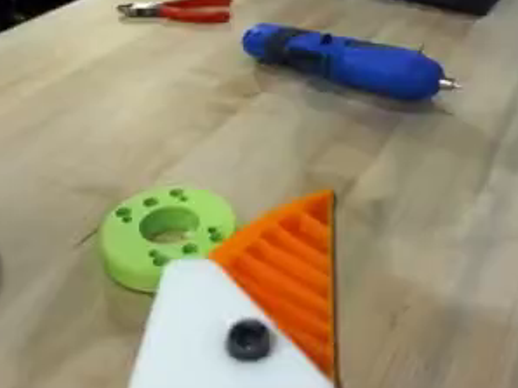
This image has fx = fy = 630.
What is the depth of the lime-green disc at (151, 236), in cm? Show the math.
Physical size ≈ 8.7 cm
Edges: (106, 270), (211, 194)
Size in the image = √((211 − 106)² + (270 − 194)²) = 130 px
Distance from the camera = focal length × physical size ÷ size in the image = 630 × 8.7 ÷ 130 = 42.2 cm
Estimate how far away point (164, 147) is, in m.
0.523
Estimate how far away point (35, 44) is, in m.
0.674
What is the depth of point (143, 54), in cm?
66.4
